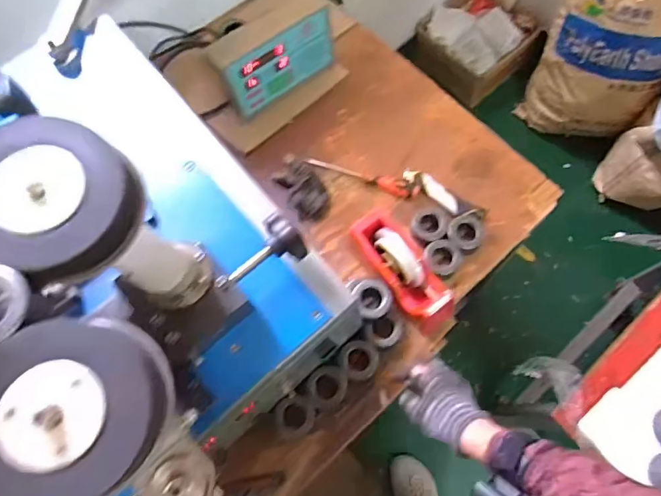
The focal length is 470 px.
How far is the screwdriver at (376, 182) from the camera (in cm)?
85.6
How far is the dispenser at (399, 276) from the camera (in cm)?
74.6
